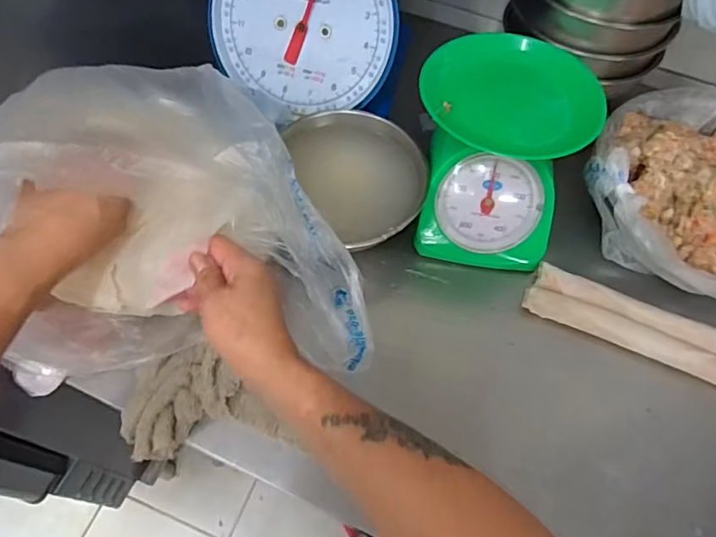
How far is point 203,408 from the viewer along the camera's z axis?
0.460 m

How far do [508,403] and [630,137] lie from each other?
0.310m

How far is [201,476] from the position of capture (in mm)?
1272

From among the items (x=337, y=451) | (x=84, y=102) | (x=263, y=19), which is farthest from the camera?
(x=263, y=19)

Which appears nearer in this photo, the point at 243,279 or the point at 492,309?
the point at 243,279

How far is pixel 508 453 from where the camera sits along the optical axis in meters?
0.511

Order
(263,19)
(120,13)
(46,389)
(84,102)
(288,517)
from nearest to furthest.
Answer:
(84,102), (46,389), (263,19), (120,13), (288,517)

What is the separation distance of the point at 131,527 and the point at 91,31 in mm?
1086

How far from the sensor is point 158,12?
2.193ft

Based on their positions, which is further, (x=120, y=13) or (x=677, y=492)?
(x=120, y=13)

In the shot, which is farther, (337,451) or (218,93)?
(218,93)

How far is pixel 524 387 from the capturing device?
52.0 centimetres

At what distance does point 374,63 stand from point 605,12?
23.8 cm

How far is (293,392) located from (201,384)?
0.153m

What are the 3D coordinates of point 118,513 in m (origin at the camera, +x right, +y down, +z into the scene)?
(-0.557, 0.570, 1.253)

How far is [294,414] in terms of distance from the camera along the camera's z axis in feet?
1.122

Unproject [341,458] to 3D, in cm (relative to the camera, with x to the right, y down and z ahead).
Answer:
(-1.0, 11.5, 32.3)

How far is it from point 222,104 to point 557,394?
41.3 cm

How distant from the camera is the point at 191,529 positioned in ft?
4.030

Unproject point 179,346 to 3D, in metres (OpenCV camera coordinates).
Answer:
(-0.156, 0.068, 0.462)

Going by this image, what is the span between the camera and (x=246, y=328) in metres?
0.362

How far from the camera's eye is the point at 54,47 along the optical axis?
624 millimetres

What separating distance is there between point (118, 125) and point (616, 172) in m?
0.468
